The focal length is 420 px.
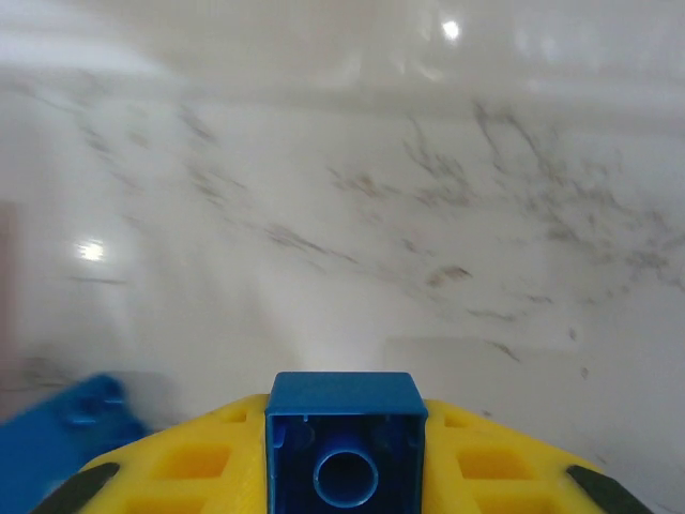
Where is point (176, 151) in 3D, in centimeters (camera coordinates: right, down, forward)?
(-5.7, -3.7, 14.4)

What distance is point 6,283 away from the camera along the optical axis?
5.65 inches

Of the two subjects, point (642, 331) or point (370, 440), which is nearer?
point (370, 440)

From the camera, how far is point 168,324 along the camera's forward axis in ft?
0.474

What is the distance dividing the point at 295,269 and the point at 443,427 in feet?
0.268

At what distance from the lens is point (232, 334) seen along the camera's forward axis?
14.5 centimetres

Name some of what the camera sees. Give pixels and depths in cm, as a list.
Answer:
- blue lego (343, 439): 8.2 cm

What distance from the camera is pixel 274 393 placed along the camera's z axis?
3.48 inches

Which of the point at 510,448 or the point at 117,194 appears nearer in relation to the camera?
the point at 510,448

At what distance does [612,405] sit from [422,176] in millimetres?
105

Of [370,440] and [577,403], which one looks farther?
[577,403]

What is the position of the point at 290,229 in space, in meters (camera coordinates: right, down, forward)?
(-0.018, -0.011, 0.145)

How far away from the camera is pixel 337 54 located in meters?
0.144

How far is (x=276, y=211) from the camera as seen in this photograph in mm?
144

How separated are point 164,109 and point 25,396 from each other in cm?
11.0

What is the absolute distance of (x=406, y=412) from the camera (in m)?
0.082

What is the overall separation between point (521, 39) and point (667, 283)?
0.327 ft

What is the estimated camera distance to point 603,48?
0.476ft
